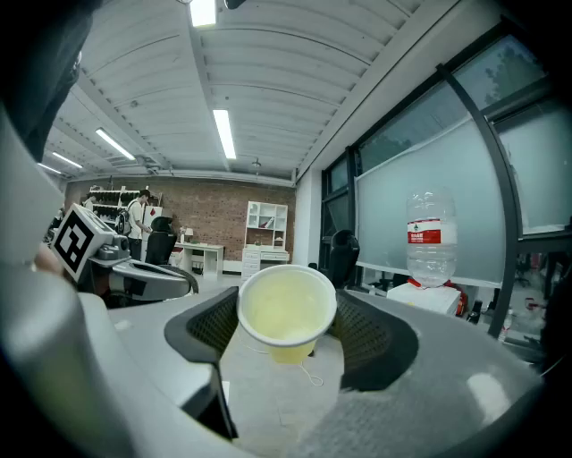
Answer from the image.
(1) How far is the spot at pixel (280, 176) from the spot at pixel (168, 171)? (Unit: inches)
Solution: 112.3
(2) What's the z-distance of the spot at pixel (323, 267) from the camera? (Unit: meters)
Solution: 2.449
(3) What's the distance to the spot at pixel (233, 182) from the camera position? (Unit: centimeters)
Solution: 316.5
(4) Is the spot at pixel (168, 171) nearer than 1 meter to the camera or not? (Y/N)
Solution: N
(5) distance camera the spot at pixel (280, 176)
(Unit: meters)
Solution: 3.458
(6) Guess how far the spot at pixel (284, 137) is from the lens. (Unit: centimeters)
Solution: 208.9
